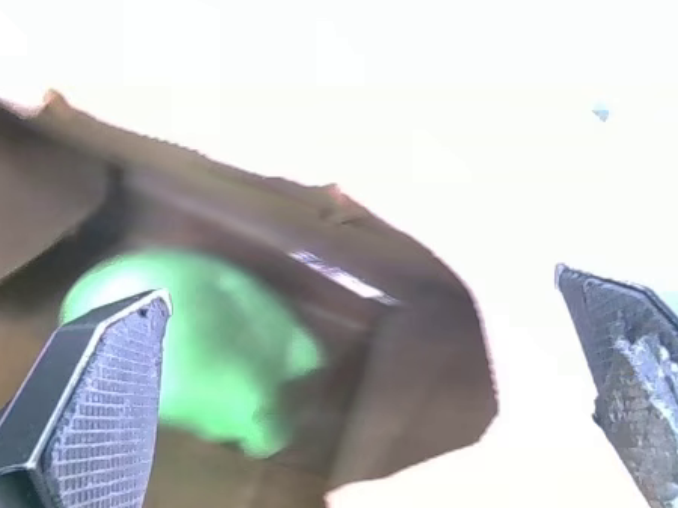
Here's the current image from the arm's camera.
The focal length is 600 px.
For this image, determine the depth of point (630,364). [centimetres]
Roughly 8.2 cm.
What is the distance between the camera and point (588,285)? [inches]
Roughly 3.8 in.
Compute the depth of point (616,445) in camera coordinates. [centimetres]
Roughly 8.6 cm.
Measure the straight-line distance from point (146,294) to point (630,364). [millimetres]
Roughly 76 mm.
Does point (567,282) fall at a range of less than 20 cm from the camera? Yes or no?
Yes.
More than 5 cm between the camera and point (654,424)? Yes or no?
Yes.
